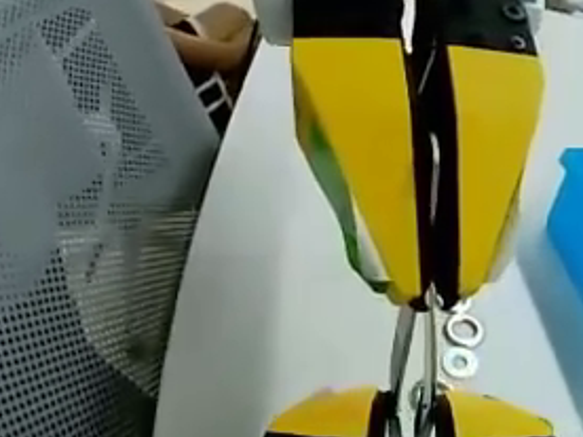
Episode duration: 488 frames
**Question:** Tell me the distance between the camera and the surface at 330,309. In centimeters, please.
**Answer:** 20.4 cm.

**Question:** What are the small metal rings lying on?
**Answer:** the white tabletop

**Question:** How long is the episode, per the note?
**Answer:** The episode is 488 frames long.

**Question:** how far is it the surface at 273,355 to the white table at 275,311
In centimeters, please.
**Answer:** 2.4 cm.

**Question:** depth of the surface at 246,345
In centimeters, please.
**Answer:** 19.0 cm.

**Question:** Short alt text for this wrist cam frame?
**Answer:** Yellow and black gripper above metal washers

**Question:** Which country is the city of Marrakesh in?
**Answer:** Morocco

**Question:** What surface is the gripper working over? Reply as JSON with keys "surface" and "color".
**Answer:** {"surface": "table", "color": "white"}

